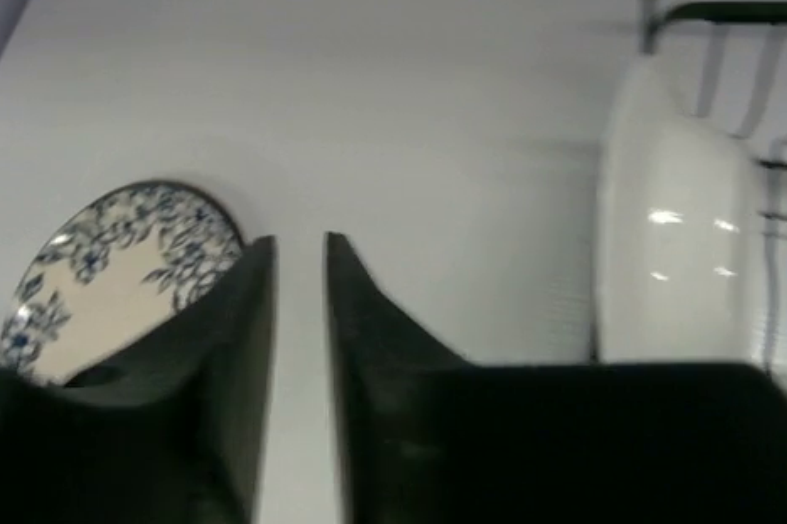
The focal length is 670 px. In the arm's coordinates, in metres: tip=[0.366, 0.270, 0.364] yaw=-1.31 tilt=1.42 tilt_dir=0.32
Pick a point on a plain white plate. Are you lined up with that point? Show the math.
Plain white plate: pixel (666, 229)
Spot straight below the gripper: (492, 444)
Offset right in the picture ≈ 0.100 m
Offset up in the picture ≈ 0.055 m
Picture right, in the arm's axes = (cos(yaw), sin(yaw)) = (cos(-1.31), sin(-1.31)) = (0.258, -0.966)
Picture up, in the arm's axes = (-sin(yaw), cos(yaw)) = (0.966, 0.258)
Move = offset right × picture right + offset up × picture up = 0.100 × (0.258, -0.966) + 0.055 × (0.966, 0.258) = (0.079, -0.082) m
Target = tip + move = (0.366, 0.270) + (0.079, -0.082) = (0.445, 0.188) m
Length of the move = √(0.079² + (-0.082)²) = 0.114 m
Lined up (within 0.02 m)? 0.114 ≥ 0.02, so no
